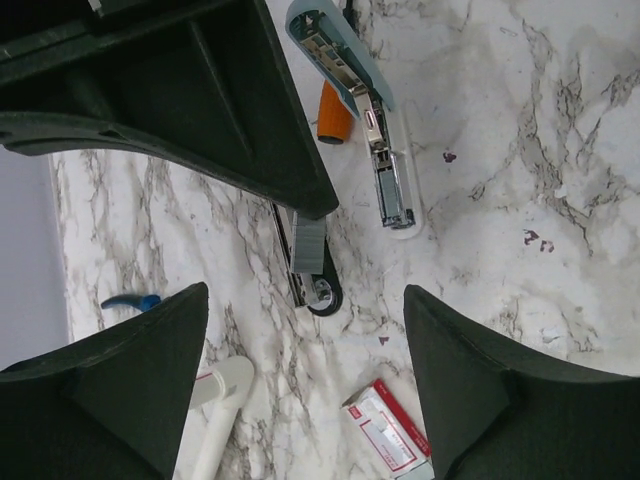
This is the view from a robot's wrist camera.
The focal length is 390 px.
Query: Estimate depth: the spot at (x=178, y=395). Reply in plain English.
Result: 11.8 centimetres or so.
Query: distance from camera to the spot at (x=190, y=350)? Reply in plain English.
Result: About 12.8 centimetres from the camera.
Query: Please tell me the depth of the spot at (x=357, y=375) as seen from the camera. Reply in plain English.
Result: Close to 33.6 centimetres.
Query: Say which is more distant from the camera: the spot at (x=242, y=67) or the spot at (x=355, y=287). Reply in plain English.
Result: The spot at (x=355, y=287) sits farther back.
